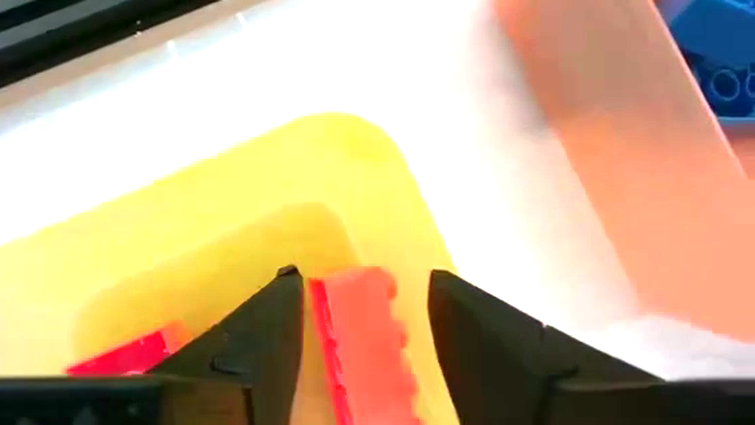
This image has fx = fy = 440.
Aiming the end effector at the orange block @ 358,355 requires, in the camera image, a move down.
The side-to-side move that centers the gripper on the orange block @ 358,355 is 0.2cm to the left.
